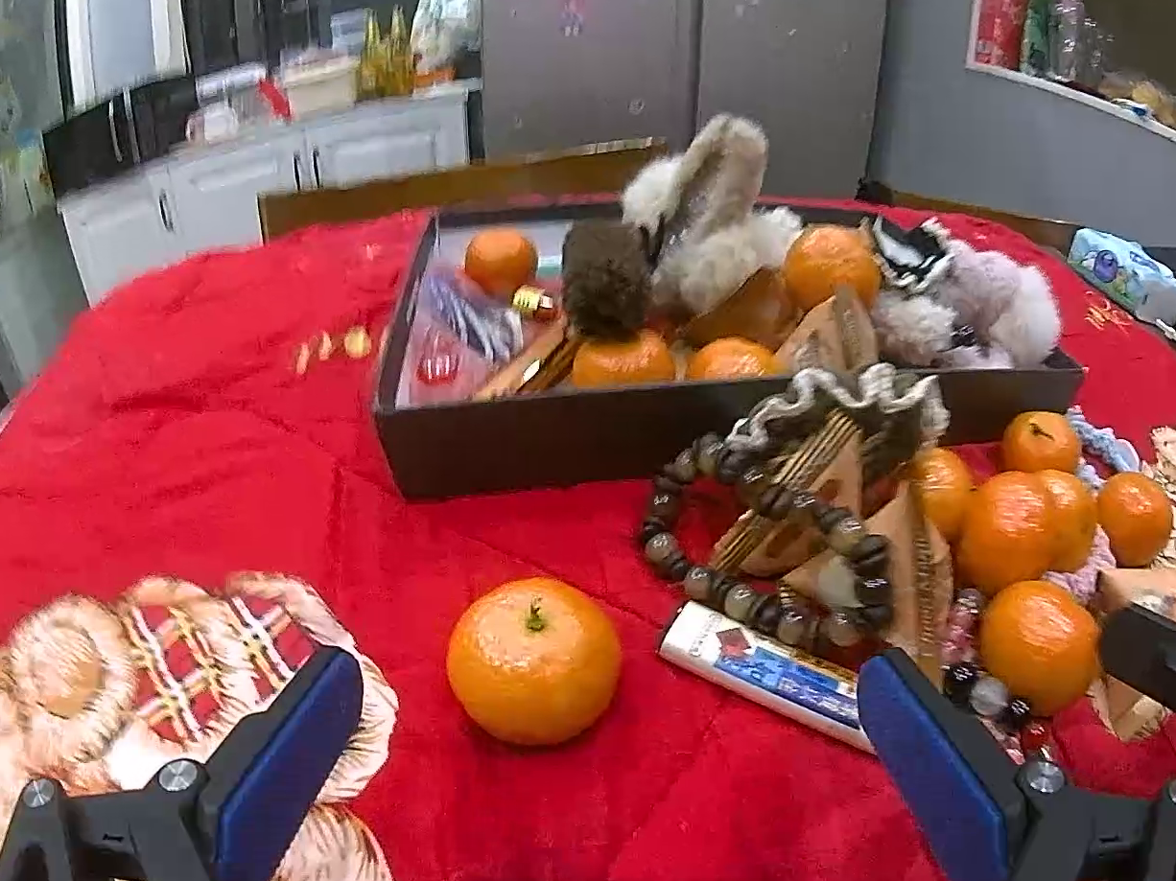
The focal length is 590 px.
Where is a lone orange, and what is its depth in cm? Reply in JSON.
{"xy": [534, 660], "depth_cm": 12.4}
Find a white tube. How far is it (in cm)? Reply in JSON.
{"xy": [763, 674], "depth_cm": 14.4}
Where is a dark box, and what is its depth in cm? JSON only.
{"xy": [513, 444], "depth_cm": 18.9}
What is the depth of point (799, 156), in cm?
116.8
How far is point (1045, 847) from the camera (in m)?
0.046
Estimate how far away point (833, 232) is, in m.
0.226
